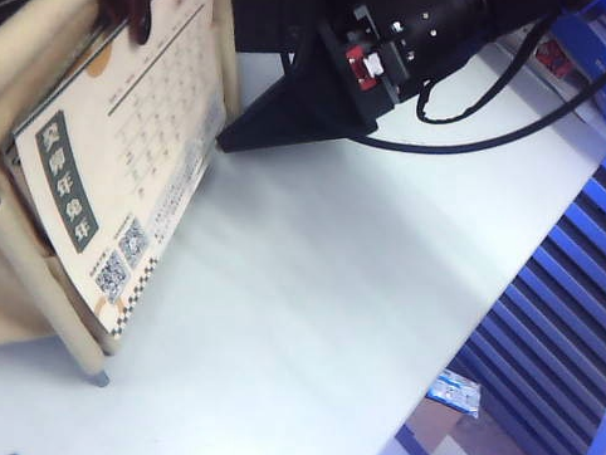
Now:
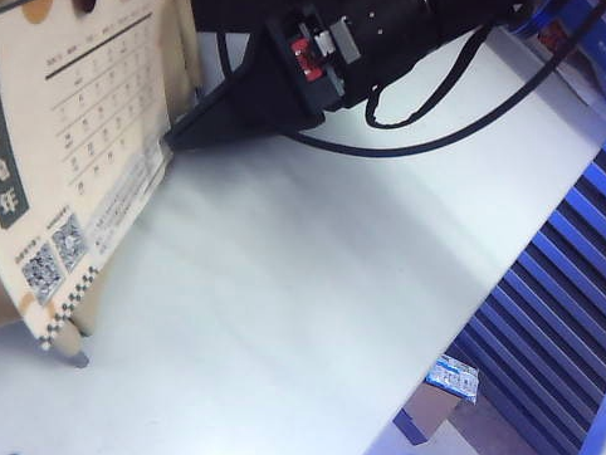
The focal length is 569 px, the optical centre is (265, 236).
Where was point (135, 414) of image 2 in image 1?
[148, 428]
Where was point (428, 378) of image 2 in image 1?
[429, 393]
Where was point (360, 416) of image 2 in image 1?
[367, 431]
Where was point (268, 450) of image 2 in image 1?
out of view
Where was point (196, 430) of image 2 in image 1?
[208, 444]
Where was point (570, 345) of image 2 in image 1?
[571, 359]
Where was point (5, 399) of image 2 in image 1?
[22, 413]
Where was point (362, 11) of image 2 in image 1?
moved
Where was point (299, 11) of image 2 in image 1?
moved
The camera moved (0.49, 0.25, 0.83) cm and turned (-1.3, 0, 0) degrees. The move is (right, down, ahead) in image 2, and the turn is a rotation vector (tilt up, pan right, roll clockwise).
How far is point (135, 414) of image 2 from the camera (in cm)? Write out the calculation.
Same point in image 1: (148, 428)
Lens distortion: small
With the camera's turn undone = (148, 428) rotated by (1.3, 0, 0) degrees = (149, 414)
Shift in x = 149 - 135 = 14 px
Pixels from centre = 149 - 265 = -116 px
Depth = (focal length * move right - pixels from centre * move ahead) / shift = (569 * 0.49 - (-116) * 0.83) / 14 = (278.81 - (-96.28)) / 14 = 375.09 / 14 = 26.8 cm
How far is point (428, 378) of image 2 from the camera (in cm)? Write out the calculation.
Same point in image 1: (429, 393)
Lens distortion: small
With the camera's turn undone = (429, 393) rotated by (1.3, 0, 0) degrees = (428, 379)
Shift in y = 379 - 378 = 1 px, too small to triangulate
Depth: about 108.8 cm
